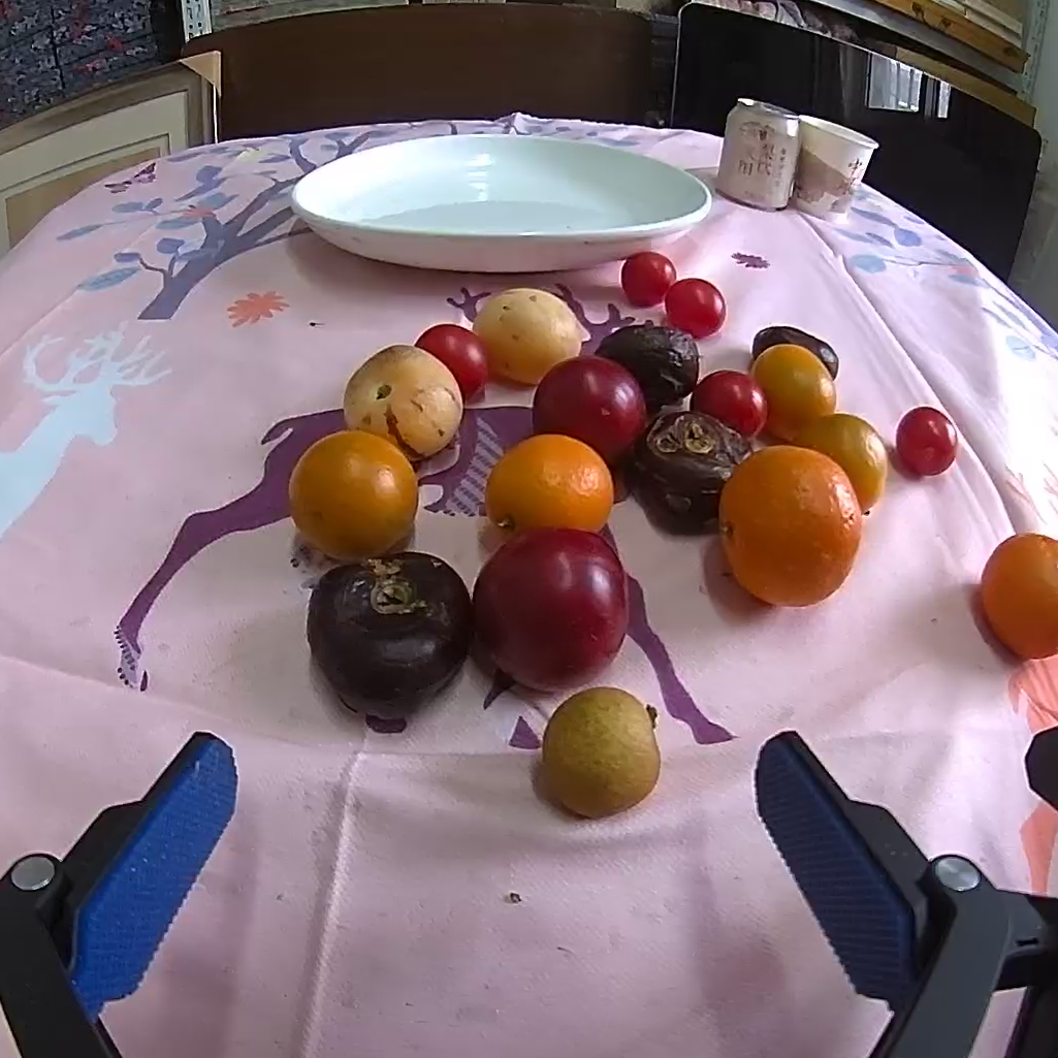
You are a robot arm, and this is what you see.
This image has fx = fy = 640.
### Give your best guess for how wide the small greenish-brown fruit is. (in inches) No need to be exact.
1 inch

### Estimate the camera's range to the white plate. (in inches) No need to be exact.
15 inches

